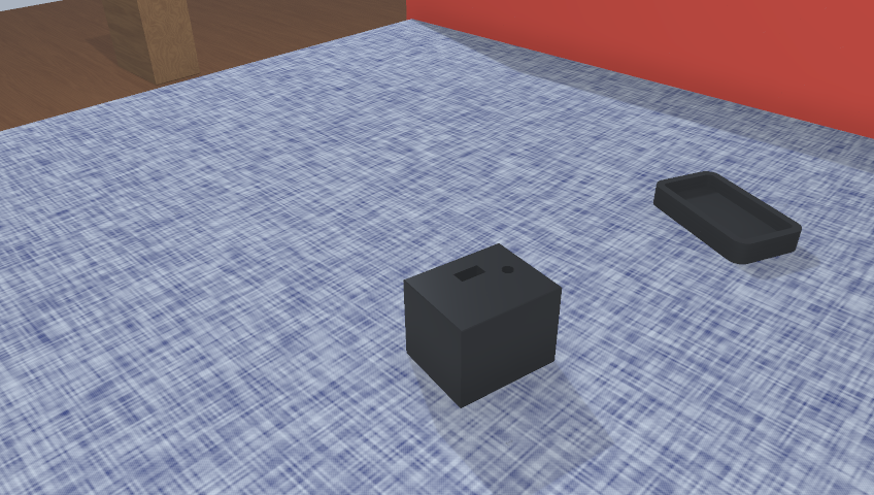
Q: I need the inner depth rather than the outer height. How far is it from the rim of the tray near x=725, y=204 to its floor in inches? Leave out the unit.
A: 0.5
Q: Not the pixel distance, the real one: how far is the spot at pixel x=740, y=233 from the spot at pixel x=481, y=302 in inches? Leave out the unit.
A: 10.5
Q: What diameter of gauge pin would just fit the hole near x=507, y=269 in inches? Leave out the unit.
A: 0.3
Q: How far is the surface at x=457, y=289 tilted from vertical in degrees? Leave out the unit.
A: 90
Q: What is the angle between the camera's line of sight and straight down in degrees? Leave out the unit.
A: 58
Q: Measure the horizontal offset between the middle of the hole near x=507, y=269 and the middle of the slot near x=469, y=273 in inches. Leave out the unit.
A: 0.9
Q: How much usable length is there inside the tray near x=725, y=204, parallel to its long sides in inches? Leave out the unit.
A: 3.8
